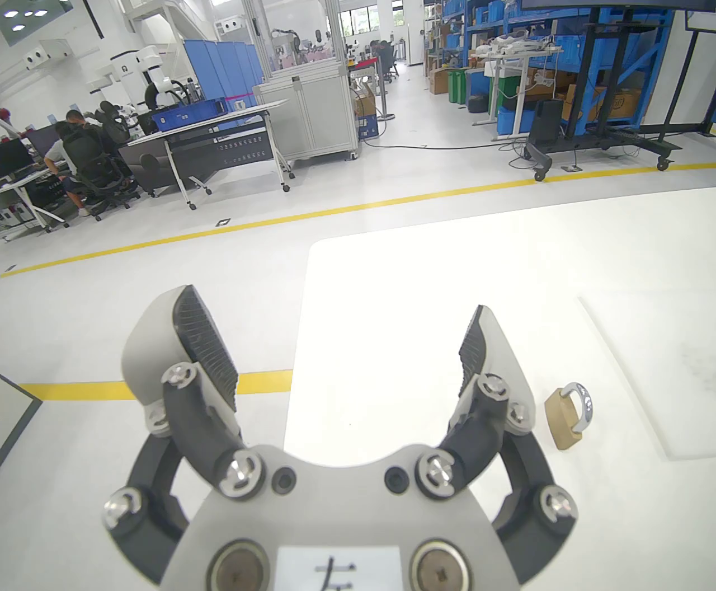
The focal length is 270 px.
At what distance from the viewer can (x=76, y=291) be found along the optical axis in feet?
6.633

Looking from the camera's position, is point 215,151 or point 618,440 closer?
point 618,440

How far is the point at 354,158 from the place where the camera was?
9.662 feet

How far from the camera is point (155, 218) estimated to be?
9.187 ft

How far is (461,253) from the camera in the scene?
0.427m

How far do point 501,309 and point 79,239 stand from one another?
413.4 centimetres

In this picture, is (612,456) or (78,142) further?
(78,142)

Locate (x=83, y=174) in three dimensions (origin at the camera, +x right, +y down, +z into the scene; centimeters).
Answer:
(-327.2, -149.9, 307.3)

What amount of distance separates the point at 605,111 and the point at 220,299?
3.224 meters

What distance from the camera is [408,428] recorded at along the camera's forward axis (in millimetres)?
265

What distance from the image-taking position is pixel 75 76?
4.164 meters

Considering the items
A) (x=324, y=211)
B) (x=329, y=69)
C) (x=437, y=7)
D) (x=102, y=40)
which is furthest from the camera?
(x=437, y=7)

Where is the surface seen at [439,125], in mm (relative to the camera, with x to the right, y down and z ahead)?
(1184, -2201, 3369)

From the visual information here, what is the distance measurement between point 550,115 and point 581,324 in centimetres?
243.7

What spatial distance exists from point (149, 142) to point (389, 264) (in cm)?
385.8

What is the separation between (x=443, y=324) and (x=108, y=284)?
8.534 ft

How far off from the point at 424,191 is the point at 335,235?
0.843 m

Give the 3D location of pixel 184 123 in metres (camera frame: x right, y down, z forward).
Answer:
(-1.469, -1.556, 2.315)

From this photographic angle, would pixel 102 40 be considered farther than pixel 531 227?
Yes

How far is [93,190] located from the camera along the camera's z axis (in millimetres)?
3172

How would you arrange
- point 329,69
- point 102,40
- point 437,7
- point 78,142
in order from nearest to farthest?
point 329,69 → point 78,142 → point 102,40 → point 437,7

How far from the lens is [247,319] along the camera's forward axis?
1.457 metres

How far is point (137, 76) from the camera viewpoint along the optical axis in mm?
2754
